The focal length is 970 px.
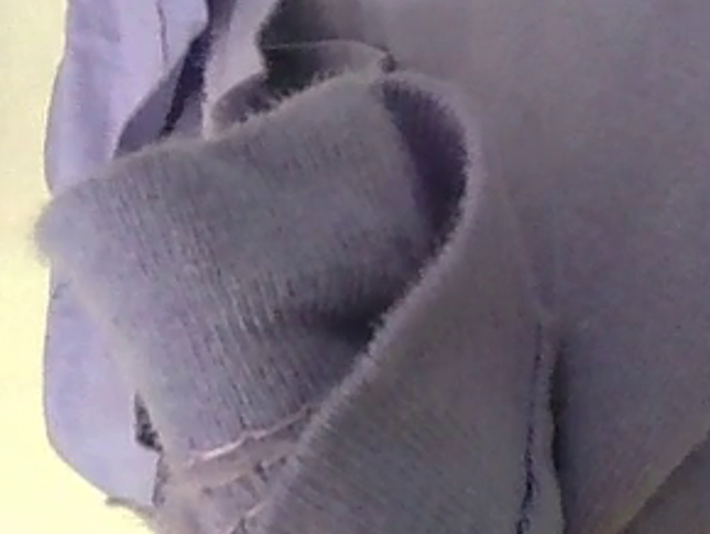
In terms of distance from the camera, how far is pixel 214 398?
0.061 metres

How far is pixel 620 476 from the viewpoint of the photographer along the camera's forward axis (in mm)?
75

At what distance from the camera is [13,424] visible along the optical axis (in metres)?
0.314

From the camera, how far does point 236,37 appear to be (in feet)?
0.735
